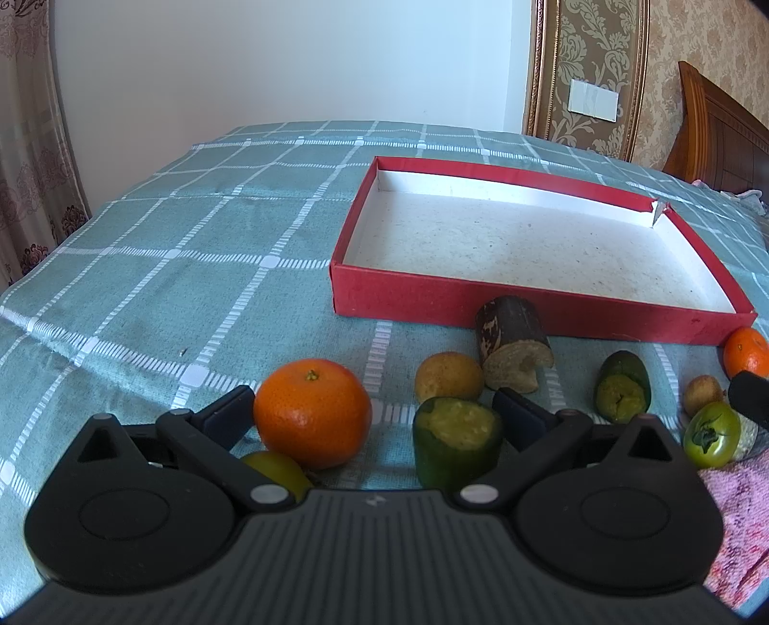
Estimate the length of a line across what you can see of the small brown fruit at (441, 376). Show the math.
True size ≈ 2.8 cm
Edge pixels: (415, 378), (482, 374)
Size in the image = √((482 − 415)² + (378 − 374)²) = 67 px
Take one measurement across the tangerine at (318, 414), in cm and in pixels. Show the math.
True size ≈ 4.2 cm
Edge pixels: (261, 385), (365, 438)
Size in the image = √((365 − 261)² + (438 − 385)²) = 117 px
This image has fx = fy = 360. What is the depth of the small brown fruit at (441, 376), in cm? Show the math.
Distance = focal length × true size / size in the image = 360 × 2.8 / 67 = 15.0 cm
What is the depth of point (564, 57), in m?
0.627
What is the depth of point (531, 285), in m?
0.219
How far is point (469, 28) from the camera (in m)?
0.656
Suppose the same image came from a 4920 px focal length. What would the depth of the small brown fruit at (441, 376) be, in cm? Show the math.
Distance = focal length × true size / size in the image = 4920 × 2.8 / 67 = 205.6 cm
